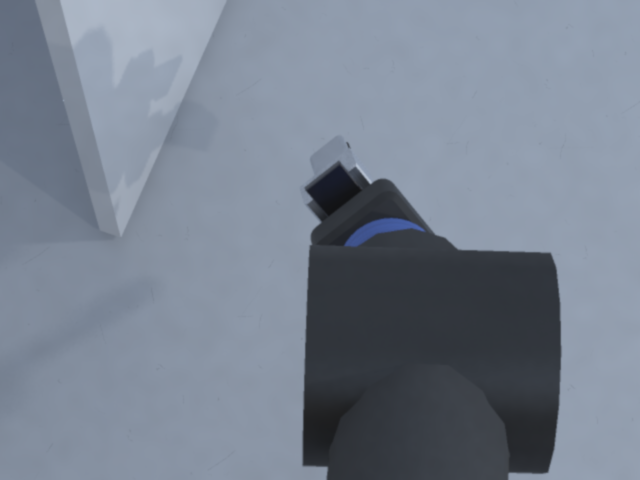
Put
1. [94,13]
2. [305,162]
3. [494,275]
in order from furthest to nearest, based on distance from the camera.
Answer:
[305,162], [94,13], [494,275]

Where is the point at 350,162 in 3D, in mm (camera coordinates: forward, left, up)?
(889, -15, 39)

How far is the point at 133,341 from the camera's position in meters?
1.06

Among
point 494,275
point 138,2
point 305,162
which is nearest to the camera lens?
point 494,275

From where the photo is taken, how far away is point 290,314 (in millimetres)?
1071

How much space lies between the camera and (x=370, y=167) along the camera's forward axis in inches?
43.66

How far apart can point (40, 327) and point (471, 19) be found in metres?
0.34

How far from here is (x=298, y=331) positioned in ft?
3.50

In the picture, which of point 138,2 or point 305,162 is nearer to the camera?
point 138,2

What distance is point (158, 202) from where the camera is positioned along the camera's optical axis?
1099 millimetres

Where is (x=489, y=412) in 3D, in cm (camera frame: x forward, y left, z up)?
(69.9, -6.7, -6.8)

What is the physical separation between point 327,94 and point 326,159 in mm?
174

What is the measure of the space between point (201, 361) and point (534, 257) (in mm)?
367

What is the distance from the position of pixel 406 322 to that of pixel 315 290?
3.9 centimetres

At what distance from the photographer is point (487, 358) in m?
0.70

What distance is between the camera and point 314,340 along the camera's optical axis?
701 mm

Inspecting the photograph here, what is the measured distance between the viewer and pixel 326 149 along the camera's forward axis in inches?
38.45

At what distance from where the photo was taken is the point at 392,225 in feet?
2.76

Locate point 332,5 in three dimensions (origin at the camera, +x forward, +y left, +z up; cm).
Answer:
(115.3, -0.8, 15.3)

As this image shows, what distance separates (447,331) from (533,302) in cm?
3.7

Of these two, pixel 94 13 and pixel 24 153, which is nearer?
pixel 94 13

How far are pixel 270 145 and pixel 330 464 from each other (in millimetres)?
438

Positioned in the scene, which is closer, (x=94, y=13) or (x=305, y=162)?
(x=94, y=13)
